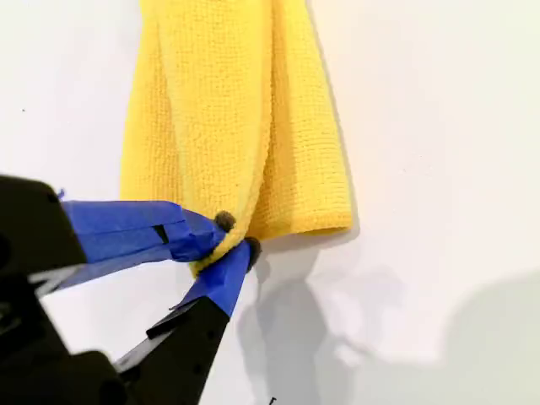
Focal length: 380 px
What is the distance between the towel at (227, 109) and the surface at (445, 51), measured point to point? About 3.4 inches
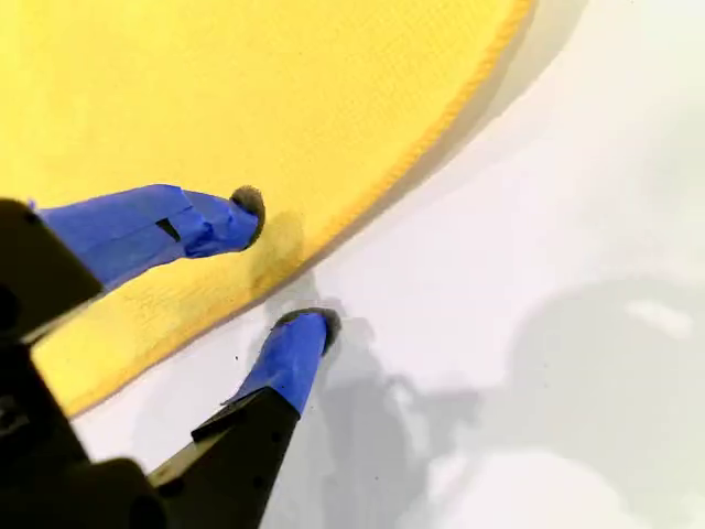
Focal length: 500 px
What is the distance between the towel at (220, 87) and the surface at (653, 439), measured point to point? About 6.6 inches
